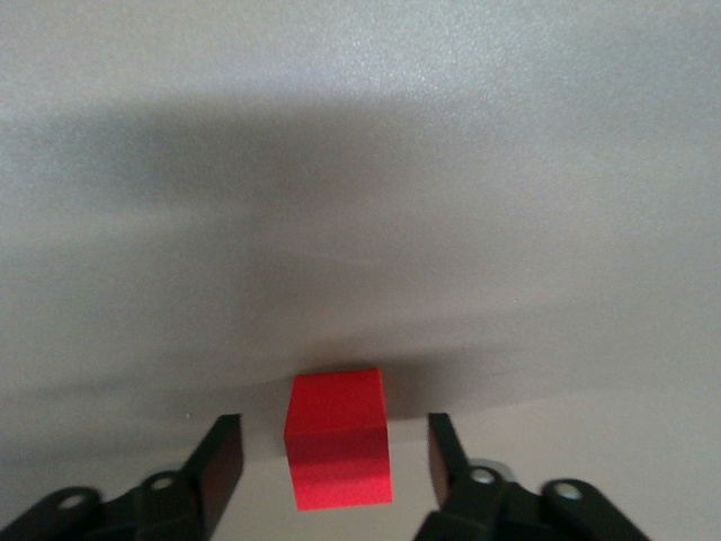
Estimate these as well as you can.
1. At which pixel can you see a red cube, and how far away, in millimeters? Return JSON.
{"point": [338, 453], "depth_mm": 148}
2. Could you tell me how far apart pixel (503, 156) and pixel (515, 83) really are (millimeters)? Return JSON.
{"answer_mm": 23}
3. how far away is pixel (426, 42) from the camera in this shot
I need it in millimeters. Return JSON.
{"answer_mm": 135}
